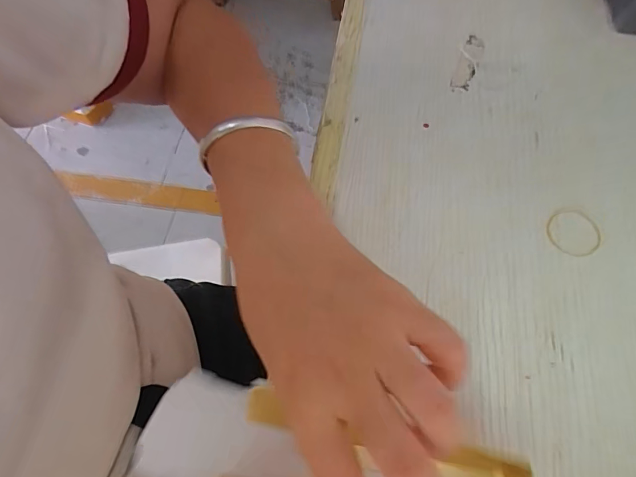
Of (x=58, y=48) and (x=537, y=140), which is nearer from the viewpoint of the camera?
(x=58, y=48)

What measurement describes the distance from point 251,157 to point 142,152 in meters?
1.116

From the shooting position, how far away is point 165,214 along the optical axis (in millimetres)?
1143

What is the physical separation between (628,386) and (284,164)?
22.8 centimetres

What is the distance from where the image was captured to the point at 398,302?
0.537 feet

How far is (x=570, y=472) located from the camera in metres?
0.204

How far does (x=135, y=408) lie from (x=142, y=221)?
0.932 metres

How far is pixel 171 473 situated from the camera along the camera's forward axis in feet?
0.670

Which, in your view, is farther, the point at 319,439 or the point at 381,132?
the point at 381,132

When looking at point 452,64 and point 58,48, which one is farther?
point 452,64

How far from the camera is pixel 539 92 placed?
326 millimetres

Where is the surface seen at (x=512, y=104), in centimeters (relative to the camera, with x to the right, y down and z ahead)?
(15.6, -10.8, 32.2)

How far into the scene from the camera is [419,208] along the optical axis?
0.936ft

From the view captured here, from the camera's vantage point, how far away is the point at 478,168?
294 mm

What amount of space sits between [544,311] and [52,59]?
30.5 centimetres

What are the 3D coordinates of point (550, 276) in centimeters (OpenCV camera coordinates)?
(14.8, 2.4, 25.4)

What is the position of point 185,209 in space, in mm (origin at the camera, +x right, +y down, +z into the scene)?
(-356, -79, 1131)

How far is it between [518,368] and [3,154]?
29.2 cm

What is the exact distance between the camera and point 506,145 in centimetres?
30.2

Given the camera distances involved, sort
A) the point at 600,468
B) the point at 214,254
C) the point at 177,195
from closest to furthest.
1. the point at 600,468
2. the point at 214,254
3. the point at 177,195

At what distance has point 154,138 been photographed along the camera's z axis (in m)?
1.199

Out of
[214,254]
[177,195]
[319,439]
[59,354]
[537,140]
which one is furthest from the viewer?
[177,195]

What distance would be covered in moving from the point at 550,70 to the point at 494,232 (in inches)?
6.71
